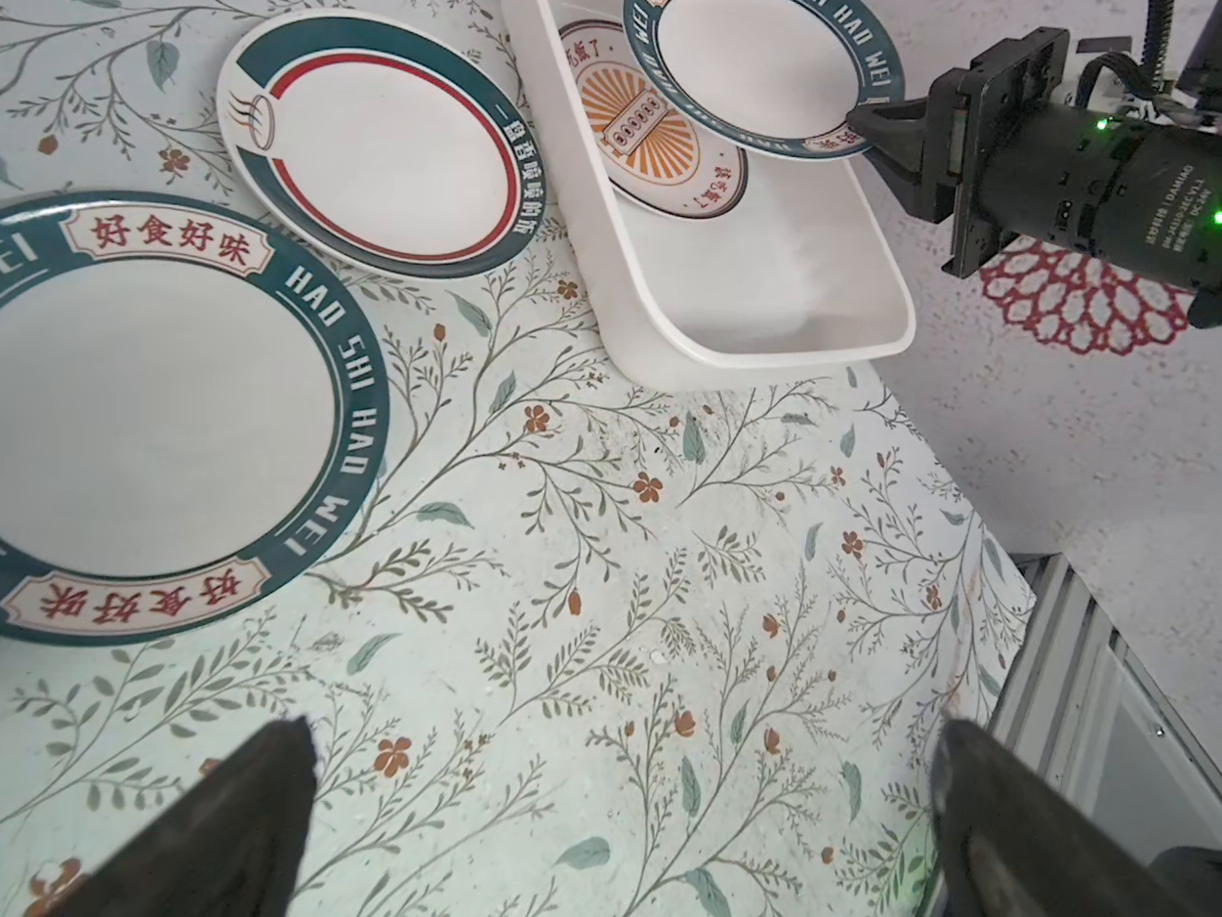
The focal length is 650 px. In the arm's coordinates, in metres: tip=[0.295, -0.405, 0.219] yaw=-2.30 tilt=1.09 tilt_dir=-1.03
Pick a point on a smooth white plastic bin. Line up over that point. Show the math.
Smooth white plastic bin: pixel (752, 319)
Where the gripper would land: (361, 786)
Offset right in the image ≈ 0.214 m
Offset up in the image ≈ 0.277 m
Image right, in the arm's axes = (cos(yaw), sin(yaw)) = (cos(-2.30), sin(-2.30)) = (-0.666, -0.746)
Image up, in the arm's axes = (-sin(yaw), cos(yaw)) = (0.746, -0.666)
Move = offset right · image right + offset up · image up = 0.214 · (-0.666, -0.746) + 0.277 · (0.746, -0.666) = (0.064, -0.344) m
Goal = tip + move = (0.295, -0.405) + (0.064, -0.344) = (0.359, -0.749) m
Length of the move = √(0.064² + (-0.344)²) = 0.350 m
Lined up before the move (within 0.02 m)? 0.350 ≥ 0.02, so no
